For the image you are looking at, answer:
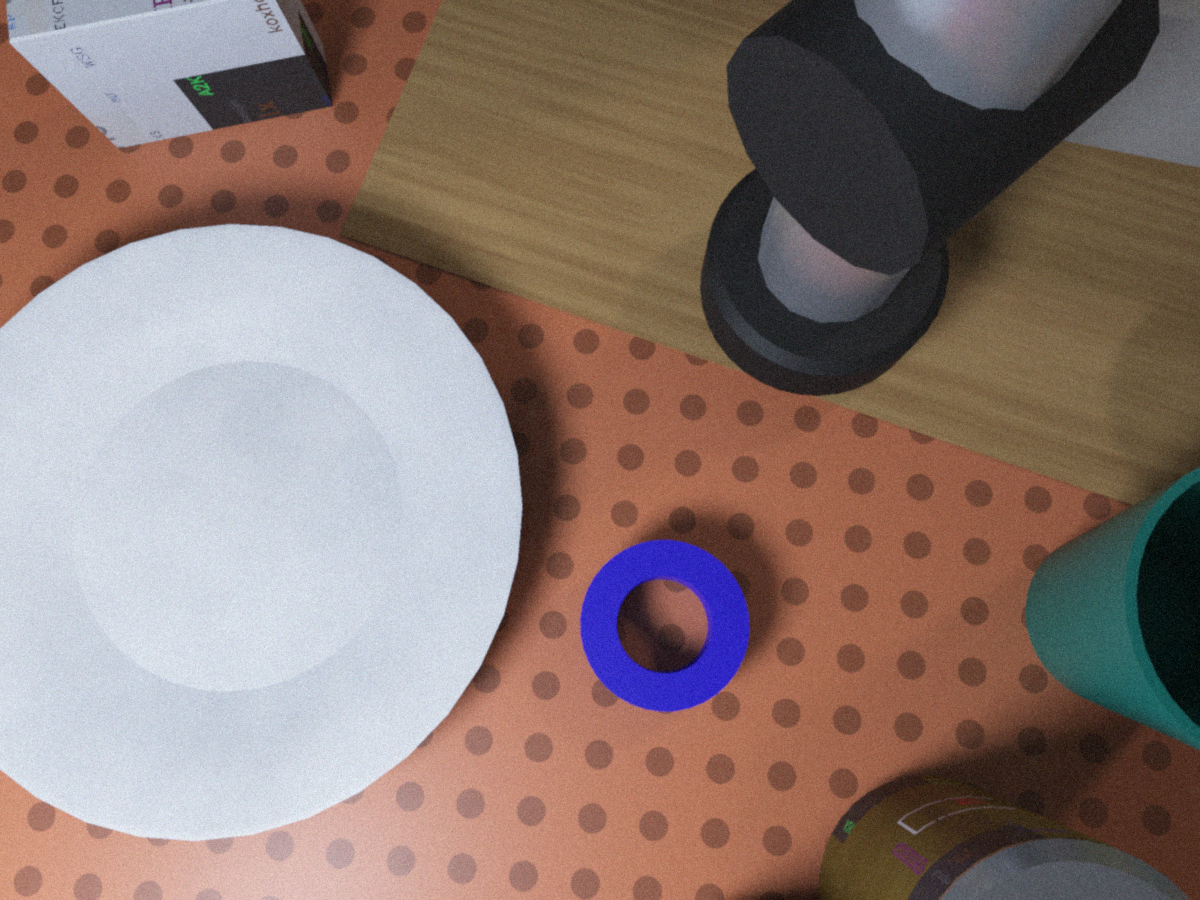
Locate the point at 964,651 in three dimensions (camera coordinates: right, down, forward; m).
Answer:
(0.127, 0.070, 0.334)

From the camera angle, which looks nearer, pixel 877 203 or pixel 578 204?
pixel 877 203

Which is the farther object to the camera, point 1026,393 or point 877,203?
point 1026,393

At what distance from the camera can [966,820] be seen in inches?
9.94

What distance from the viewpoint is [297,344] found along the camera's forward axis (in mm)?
353

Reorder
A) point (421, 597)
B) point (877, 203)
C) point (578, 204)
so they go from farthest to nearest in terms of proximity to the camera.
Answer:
point (578, 204) > point (421, 597) > point (877, 203)

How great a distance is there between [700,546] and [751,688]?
0.171 feet

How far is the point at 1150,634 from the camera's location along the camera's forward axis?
0.329m

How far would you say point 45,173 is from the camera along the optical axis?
37.6cm

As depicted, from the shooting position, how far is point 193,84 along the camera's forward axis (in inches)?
13.69

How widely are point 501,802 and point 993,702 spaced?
17.2cm

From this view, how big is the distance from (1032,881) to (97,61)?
0.370 metres

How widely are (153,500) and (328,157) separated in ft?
0.479

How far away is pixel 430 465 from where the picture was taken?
0.341 m

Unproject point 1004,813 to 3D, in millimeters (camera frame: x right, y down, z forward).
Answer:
(107, 96, 253)

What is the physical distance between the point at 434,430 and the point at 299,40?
0.146 m

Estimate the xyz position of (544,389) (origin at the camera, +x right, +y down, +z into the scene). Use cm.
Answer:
(-2.1, -2.2, 35.5)

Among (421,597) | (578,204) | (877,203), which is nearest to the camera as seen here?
(877,203)

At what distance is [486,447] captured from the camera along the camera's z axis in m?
0.329

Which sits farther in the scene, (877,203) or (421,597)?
(421,597)

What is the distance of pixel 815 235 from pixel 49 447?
0.911 feet

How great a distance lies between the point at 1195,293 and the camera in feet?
1.166

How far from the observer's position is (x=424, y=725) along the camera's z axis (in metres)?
0.309
